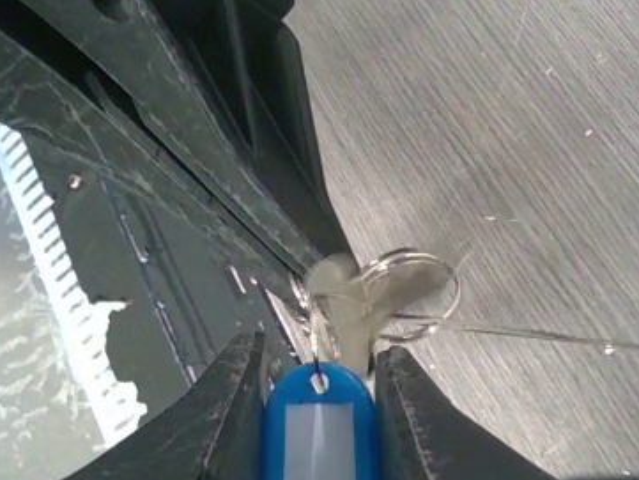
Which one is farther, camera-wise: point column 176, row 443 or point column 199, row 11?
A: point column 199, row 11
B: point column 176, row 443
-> A
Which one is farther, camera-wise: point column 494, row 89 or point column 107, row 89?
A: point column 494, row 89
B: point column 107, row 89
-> A
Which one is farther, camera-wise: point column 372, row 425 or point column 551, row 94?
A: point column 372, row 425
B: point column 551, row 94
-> B
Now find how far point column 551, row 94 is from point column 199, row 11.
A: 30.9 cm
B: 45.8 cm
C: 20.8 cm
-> C
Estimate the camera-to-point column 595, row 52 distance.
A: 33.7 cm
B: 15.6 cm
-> A
